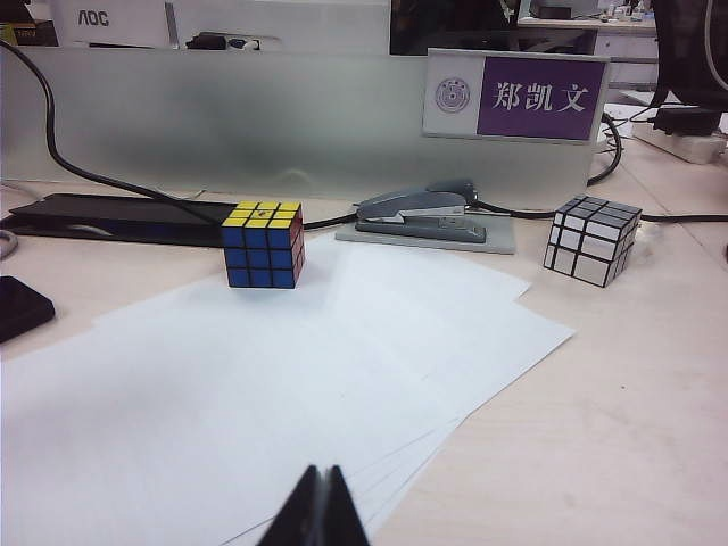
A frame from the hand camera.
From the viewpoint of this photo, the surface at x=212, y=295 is forty-four centimetres away.
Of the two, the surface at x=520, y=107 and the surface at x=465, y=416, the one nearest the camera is the surface at x=465, y=416.
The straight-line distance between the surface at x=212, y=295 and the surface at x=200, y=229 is twelve centimetres.
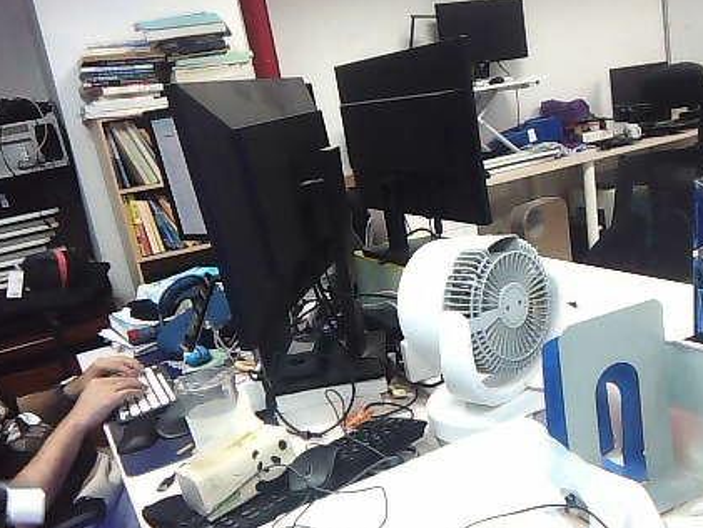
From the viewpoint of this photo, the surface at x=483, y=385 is one hundred four centimetres away.
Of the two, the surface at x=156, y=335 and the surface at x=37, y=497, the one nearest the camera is the surface at x=37, y=497.
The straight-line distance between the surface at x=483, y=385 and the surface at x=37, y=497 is sixty-three centimetres.
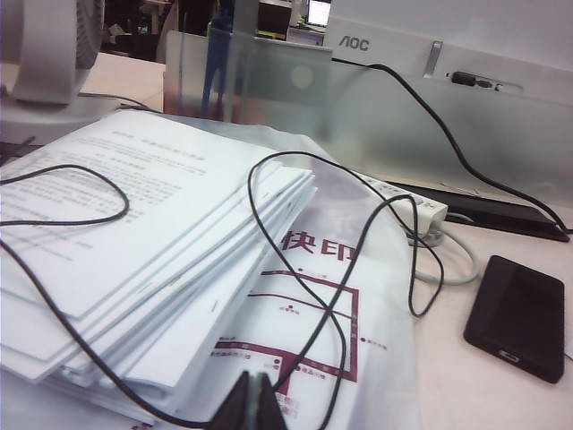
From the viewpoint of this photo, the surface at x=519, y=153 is sixty-eight centimetres away.
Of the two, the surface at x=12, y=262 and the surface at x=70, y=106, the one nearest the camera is the surface at x=12, y=262.
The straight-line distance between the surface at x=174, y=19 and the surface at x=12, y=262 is three hundred sixty-three centimetres.
